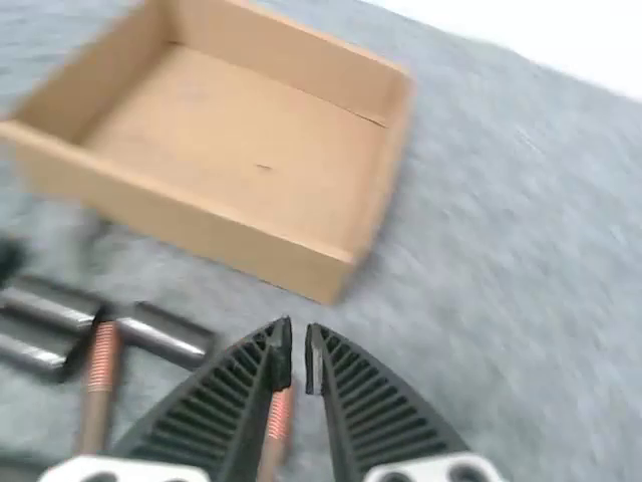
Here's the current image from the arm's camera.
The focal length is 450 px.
The straight-line distance between the sleeve at column 166, row 336 and point column 566, row 157 is 35.0 centimetres.
The straight-line distance between point column 421, row 445 and point column 340, row 192 is 21.3 centimetres.
The straight-line distance between point column 472, row 360 and point column 514, row 251 is 9.8 centimetres.
The straight-line distance between point column 264, row 34 and point column 445, row 22 is 24.6 centimetres.
Relative to the camera, the sleeve at column 166, row 336 sits at a depth of 18.7 centimetres.
Point column 472, row 360 appears at a camera distance of 23.7 centimetres.
When point column 566, row 157 and point column 445, row 22 are compared by distance to the camera, the closer is point column 566, row 157.
